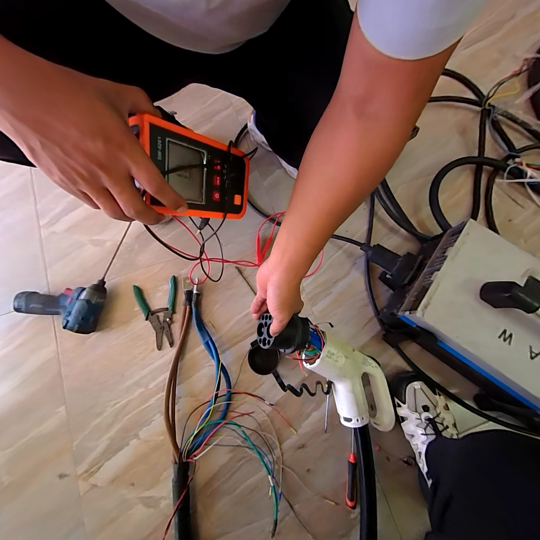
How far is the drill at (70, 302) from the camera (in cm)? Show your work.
Edge pixels: (12, 302), (130, 228)
Actual size ≈ 33.9 cm
Apparent size = √((130 − 12)² + (302 − 228)²) = 139 px
Focal length ≈ 240 px
Depth = focal length × actual size / apparent size = 240 × 33.9 / 139 = 58.5 cm
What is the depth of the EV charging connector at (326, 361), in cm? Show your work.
Edge pixels: (264, 313), (389, 431)
Actual size ≈ 34.0 cm
Apparent size = √((389 − 264)² + (431 − 313)²) = 172 px
Depth = focal length × actual size / apparent size = 240 × 34.0 / 172 = 47.4 cm
